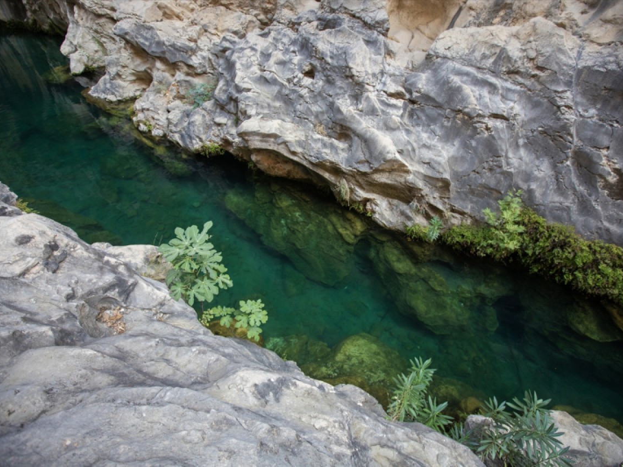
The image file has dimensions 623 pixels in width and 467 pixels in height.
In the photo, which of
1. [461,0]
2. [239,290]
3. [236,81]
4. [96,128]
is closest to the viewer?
[239,290]

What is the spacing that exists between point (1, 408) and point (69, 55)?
21268mm

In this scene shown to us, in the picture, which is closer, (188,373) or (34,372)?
(34,372)

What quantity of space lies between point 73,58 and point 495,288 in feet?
68.9

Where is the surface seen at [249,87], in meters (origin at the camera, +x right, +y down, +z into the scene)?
(-1.83, -4.30, 10.11)

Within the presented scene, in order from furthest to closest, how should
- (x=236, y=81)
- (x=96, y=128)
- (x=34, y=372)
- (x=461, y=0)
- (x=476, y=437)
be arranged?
(x=96, y=128) → (x=236, y=81) → (x=461, y=0) → (x=476, y=437) → (x=34, y=372)

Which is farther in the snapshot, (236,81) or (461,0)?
(236,81)

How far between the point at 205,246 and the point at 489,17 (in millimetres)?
8573

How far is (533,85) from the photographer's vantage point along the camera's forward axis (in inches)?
304

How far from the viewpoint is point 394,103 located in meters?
8.72

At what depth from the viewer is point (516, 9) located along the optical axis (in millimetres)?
7848

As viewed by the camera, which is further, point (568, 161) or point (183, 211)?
point (183, 211)

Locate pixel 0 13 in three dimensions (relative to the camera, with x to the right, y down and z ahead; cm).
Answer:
(-2287, -1619, 2520)

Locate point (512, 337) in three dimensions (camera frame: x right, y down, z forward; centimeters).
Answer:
(423, 220, 720)

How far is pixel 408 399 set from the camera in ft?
13.6

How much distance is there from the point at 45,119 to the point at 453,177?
50.0 feet

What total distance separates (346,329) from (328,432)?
4368mm

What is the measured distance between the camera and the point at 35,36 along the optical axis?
24.2m

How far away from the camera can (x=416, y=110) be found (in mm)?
8634

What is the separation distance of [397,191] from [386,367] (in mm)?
4737

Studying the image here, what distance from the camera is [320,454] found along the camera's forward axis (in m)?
2.43

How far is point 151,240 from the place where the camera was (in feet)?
26.7

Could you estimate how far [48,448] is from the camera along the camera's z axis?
75.0 inches
